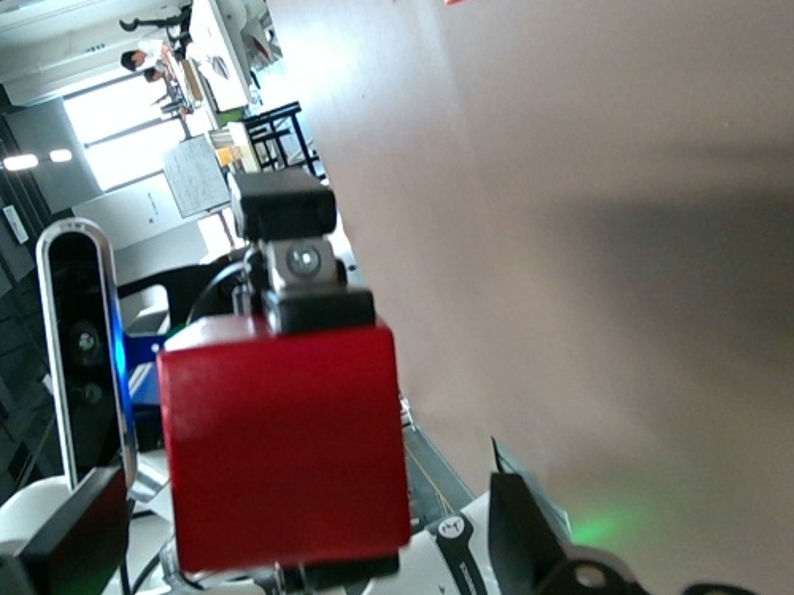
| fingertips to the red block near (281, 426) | 3 centimeters |
